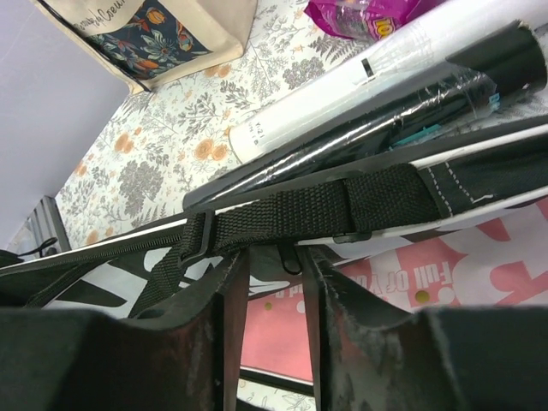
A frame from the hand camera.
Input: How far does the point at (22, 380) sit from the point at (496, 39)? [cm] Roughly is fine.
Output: Roughly 37 centimeters
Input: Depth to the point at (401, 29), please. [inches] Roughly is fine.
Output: Roughly 14 inches
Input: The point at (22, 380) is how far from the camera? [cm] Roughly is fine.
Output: Roughly 3 centimeters
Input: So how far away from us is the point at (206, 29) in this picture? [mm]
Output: Roughly 552 millimeters
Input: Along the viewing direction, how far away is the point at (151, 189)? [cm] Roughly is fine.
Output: Roughly 60 centimeters
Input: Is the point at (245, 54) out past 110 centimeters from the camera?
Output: No
